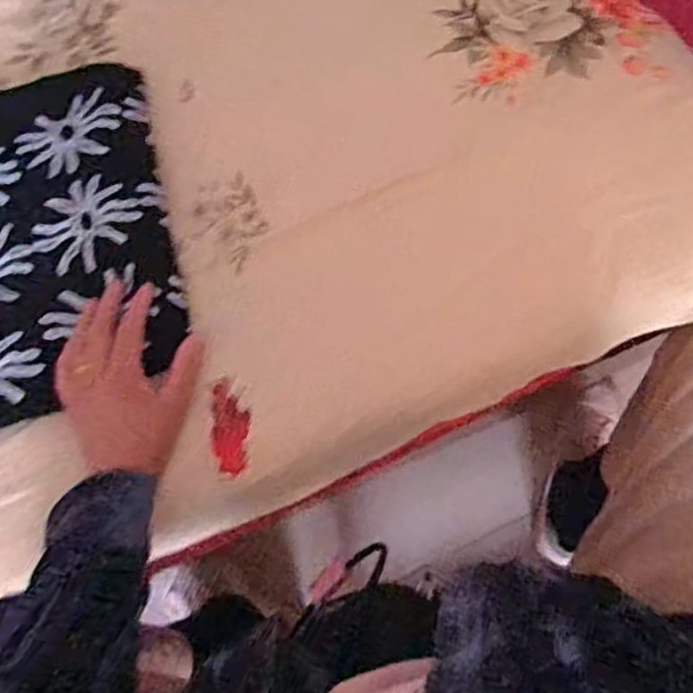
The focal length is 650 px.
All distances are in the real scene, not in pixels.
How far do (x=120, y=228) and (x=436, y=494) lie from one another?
0.583 meters

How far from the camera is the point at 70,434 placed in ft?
1.865

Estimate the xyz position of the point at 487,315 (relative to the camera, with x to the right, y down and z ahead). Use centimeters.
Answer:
(11.7, -2.7, 52.5)

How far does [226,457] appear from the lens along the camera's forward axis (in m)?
0.546

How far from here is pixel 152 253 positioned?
0.576m

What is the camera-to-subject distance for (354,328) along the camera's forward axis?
0.543 meters

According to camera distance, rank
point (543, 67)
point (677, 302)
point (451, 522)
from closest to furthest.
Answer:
1. point (677, 302)
2. point (543, 67)
3. point (451, 522)

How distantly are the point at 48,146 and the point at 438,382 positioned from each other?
424 mm

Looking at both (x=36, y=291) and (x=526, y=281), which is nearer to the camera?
(x=526, y=281)

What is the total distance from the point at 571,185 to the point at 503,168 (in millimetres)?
61

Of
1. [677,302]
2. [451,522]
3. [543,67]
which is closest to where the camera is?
[677,302]

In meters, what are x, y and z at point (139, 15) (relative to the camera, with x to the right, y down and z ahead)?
(-0.223, -0.360, 0.688)

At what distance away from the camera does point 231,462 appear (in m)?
0.544

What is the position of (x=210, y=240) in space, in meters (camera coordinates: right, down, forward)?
(-0.114, -0.096, 0.583)

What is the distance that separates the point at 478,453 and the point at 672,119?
0.577 m

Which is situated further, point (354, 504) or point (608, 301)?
point (354, 504)

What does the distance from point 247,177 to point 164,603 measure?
0.598m

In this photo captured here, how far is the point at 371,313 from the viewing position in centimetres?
54.3

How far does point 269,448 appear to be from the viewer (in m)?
0.538

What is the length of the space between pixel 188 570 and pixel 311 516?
0.169 m

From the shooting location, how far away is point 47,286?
23.57 inches

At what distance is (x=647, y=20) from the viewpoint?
53.4 cm
